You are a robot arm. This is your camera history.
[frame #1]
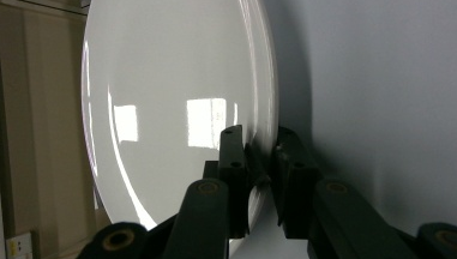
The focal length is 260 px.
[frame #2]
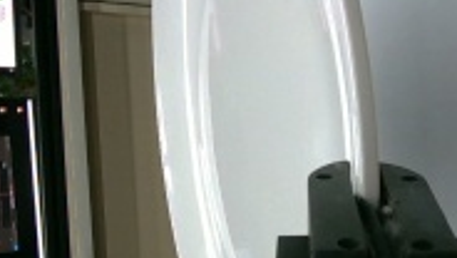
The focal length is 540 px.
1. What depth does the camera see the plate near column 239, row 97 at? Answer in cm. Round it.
Approximately 22 centimetres.
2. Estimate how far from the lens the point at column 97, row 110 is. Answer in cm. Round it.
Looks like 149 centimetres.
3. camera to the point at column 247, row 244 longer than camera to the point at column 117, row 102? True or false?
false
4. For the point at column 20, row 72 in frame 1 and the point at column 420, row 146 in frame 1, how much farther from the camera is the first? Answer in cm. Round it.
My estimate is 100 centimetres.
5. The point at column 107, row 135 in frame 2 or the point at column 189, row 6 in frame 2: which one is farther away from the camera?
The more distant is the point at column 107, row 135 in frame 2.
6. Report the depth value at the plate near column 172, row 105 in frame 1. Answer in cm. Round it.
About 16 centimetres from the camera.
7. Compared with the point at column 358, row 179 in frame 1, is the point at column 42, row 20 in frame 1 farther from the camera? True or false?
true
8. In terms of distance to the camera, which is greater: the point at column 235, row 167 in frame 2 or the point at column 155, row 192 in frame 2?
I'd go with the point at column 155, row 192 in frame 2.
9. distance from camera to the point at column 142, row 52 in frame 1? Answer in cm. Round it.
18 centimetres from the camera.
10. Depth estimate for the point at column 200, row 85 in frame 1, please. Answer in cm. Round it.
The camera is 13 centimetres from the point at column 200, row 85 in frame 1.
